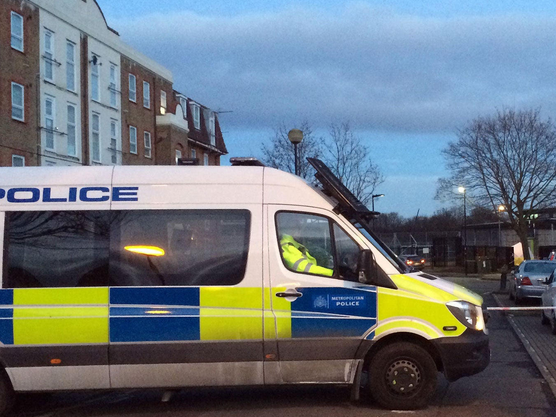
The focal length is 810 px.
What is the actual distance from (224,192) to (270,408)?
2456mm

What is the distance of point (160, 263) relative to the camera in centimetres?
868

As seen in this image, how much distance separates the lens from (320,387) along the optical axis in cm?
1014

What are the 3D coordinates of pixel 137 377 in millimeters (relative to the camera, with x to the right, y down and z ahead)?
(-1461, 1755, 8555)

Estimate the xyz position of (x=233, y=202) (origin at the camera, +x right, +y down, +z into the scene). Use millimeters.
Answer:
(-477, -64, 8697)

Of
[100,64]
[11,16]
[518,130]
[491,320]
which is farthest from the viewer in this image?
[518,130]

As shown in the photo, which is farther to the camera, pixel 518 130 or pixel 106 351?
pixel 518 130

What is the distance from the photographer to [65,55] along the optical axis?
34.3 meters

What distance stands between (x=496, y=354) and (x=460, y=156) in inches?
1472

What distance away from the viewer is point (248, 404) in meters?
9.35

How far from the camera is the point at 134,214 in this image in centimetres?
873

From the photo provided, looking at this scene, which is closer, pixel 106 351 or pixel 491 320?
pixel 106 351

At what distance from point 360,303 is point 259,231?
4.33 ft

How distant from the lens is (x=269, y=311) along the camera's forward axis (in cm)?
860

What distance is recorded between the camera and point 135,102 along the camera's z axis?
137 feet

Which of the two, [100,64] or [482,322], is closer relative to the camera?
[482,322]

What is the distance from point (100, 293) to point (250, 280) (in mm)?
1578

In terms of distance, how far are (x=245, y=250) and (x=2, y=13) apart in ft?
79.5

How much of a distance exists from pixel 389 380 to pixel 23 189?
4.40 meters

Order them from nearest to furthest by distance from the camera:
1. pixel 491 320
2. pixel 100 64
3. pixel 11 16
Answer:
1. pixel 491 320
2. pixel 11 16
3. pixel 100 64

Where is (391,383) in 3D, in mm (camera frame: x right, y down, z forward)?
(1212, 1862, 8648)

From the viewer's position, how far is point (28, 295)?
8.63m

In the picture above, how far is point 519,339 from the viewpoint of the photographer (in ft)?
52.1
